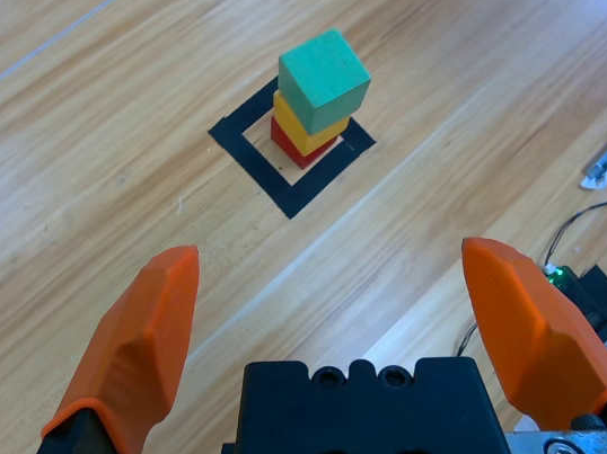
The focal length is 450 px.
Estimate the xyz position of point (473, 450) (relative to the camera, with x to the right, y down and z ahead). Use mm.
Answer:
(25, 32, 63)

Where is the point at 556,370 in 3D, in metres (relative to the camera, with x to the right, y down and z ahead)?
(0.053, 0.030, 0.091)

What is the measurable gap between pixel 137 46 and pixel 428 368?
0.398 meters

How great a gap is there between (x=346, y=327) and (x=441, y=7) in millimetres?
310

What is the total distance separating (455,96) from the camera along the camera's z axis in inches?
15.71

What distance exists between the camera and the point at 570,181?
1.275 feet

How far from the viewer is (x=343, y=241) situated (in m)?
0.364

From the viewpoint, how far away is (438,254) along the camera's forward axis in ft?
1.204

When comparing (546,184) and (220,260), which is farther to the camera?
(546,184)

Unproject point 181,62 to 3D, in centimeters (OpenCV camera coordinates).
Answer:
(-10.7, -14.4, 38.8)

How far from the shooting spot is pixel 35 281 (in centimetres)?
34.1

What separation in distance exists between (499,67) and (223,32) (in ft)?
0.831

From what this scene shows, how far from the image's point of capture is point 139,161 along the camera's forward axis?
367 millimetres

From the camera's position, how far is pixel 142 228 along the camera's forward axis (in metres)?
0.355

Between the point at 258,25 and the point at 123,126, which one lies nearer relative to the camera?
the point at 123,126

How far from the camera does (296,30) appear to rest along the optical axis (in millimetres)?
402

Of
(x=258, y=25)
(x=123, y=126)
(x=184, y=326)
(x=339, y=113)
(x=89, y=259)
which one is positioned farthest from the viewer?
(x=258, y=25)

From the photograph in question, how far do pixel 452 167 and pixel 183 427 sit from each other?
0.992 ft

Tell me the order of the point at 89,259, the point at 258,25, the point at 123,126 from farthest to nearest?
the point at 258,25
the point at 123,126
the point at 89,259

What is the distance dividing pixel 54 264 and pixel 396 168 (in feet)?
0.943

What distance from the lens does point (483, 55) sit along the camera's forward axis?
41.0cm

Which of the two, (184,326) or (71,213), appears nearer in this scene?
(184,326)

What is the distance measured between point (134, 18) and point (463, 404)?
1.399 feet
